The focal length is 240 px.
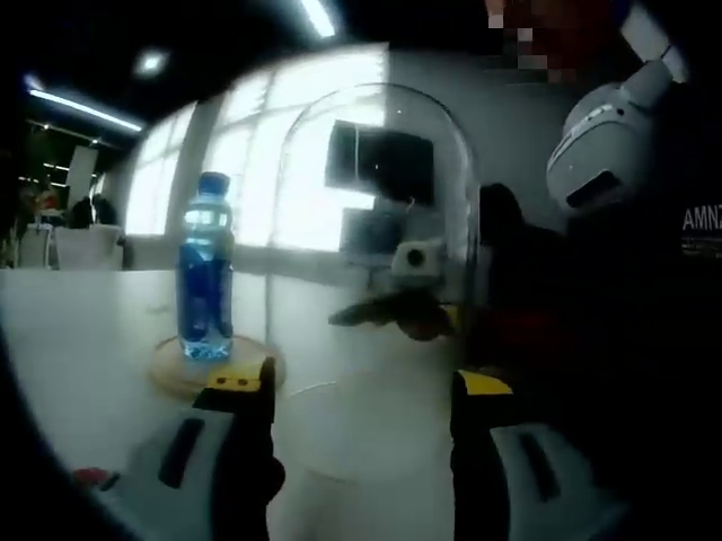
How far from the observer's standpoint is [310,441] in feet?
0.492

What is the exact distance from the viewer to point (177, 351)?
211 millimetres

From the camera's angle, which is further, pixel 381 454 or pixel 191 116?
pixel 191 116

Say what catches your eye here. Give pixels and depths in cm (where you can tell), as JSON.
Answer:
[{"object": "white table", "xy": [79, 338]}, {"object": "clear glass dome cover", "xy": [372, 225]}, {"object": "blue Mizone bottle", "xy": [207, 271], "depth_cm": 20.4}]

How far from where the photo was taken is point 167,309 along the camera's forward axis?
15.51 inches

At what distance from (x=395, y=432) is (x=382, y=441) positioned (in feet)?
0.058

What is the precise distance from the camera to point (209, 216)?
0.202 metres

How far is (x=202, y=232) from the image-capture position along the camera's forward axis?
0.198m

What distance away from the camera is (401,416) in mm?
197

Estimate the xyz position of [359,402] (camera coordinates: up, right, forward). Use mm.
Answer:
(-147, -8, 218)

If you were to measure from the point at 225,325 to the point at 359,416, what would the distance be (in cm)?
17.3

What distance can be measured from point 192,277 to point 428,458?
10.73 inches

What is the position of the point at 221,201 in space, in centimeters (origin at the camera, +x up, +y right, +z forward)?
(6.6, -15.6, 21.7)

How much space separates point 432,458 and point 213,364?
243 mm

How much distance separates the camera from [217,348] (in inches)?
8.52

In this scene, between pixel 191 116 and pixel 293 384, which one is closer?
pixel 293 384

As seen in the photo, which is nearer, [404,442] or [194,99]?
[404,442]

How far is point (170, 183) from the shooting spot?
1.988 m
